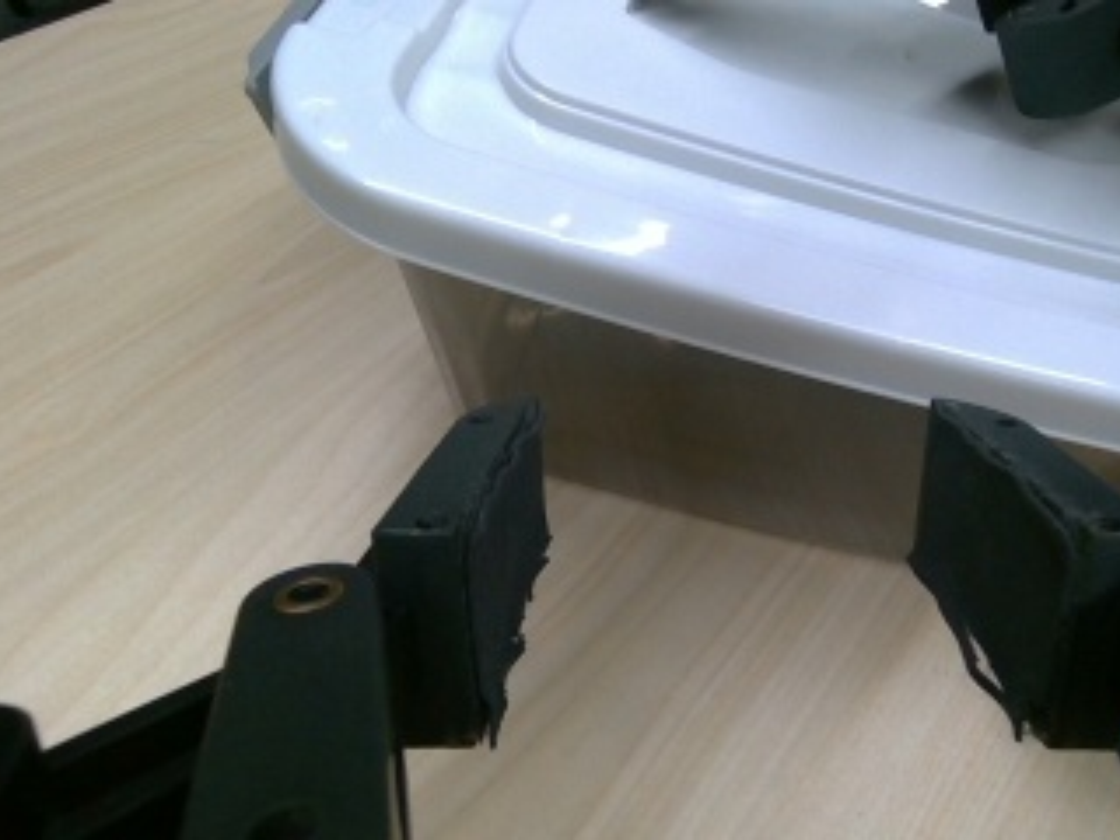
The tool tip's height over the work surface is 130 mm.
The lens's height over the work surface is 230 mm.
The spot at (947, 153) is 121 mm above the work surface.
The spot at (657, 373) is 69 mm above the work surface.
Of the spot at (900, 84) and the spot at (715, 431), the spot at (715, 431) is lower.
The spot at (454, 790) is 0 mm above the work surface.
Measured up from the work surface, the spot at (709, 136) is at 118 mm.
